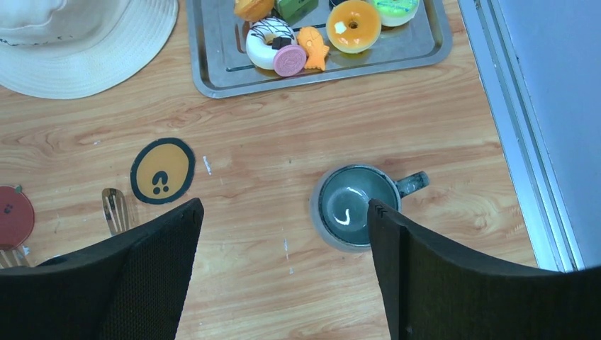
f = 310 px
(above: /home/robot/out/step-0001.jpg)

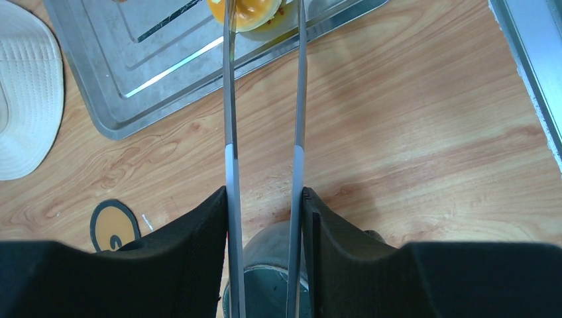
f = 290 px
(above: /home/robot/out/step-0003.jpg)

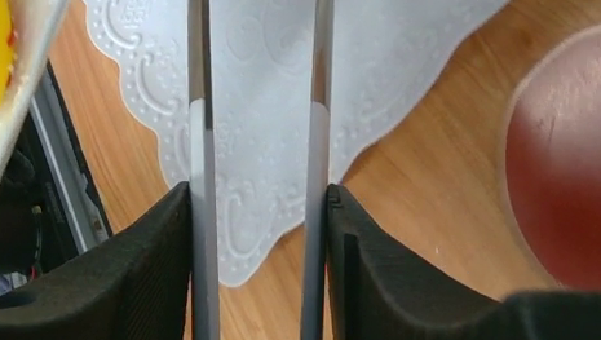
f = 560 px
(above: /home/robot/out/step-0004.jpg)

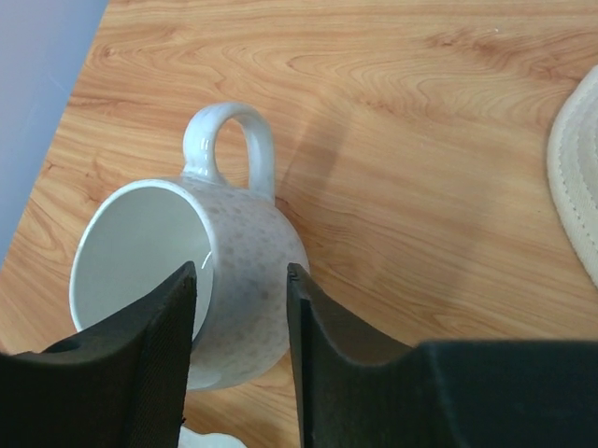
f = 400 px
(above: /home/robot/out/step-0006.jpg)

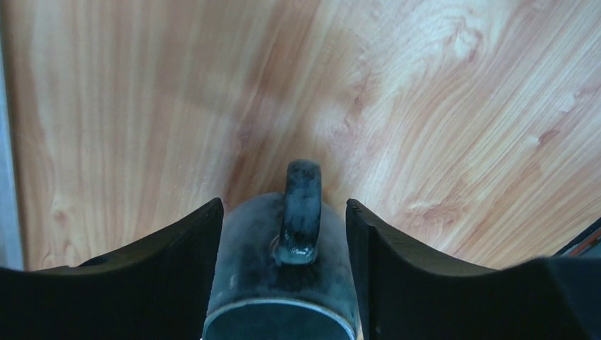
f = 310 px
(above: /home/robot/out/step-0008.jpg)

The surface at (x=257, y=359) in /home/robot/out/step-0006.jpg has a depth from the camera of 15.8 cm.
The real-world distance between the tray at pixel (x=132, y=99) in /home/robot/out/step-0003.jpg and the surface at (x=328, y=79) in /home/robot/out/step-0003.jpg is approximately 21.4 cm.
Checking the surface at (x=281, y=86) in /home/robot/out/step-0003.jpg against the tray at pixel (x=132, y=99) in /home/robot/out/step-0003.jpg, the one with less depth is the surface at (x=281, y=86) in /home/robot/out/step-0003.jpg.
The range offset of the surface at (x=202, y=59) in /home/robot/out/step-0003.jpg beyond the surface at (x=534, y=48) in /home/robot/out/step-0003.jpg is 7.4 cm.
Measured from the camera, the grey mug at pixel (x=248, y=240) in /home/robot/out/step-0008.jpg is 15.3 cm away.
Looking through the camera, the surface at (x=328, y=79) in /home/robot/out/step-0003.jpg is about 24.0 cm away.
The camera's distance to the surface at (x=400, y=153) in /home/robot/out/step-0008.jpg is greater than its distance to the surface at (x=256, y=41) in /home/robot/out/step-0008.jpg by 3.4 cm.
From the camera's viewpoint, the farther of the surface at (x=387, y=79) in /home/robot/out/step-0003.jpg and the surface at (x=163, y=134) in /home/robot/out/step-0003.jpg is the surface at (x=163, y=134) in /home/robot/out/step-0003.jpg.
